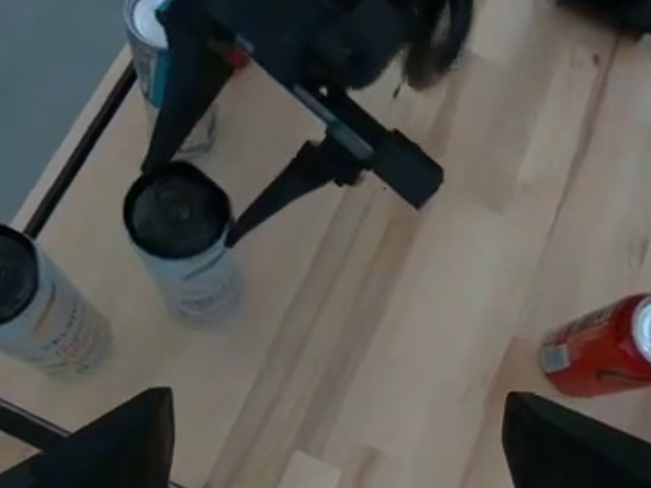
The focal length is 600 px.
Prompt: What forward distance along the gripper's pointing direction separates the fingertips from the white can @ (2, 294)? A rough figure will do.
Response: 177 millimetres

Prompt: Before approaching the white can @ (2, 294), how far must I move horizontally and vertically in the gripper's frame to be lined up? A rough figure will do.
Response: 154 millimetres to the left, 31 millimetres down

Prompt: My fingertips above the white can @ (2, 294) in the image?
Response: no

